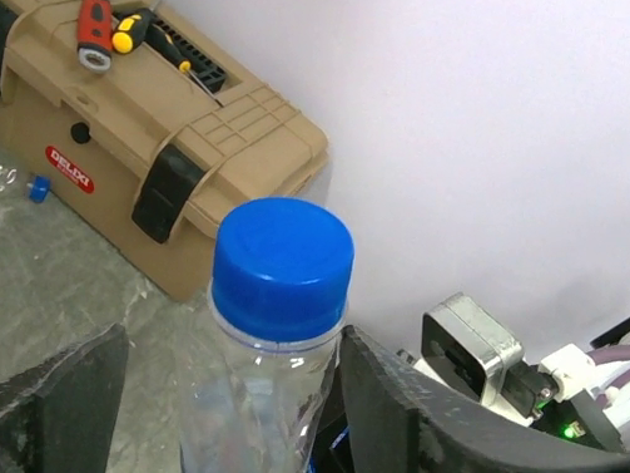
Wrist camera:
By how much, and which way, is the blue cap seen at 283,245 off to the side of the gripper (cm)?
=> 1.2 to the right
